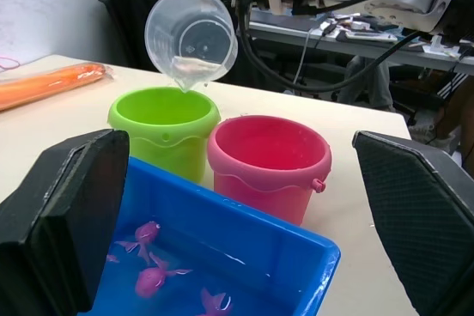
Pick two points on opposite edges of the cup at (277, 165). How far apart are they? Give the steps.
Real span ≈ 10.3 cm
Endpoints: (210, 139), (324, 184)
Span in the image = sqrt((324 - 210)^2 + (184 - 139)^2) = 123 px
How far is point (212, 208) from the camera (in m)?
0.242
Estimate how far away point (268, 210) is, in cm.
27.5
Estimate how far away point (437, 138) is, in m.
1.431
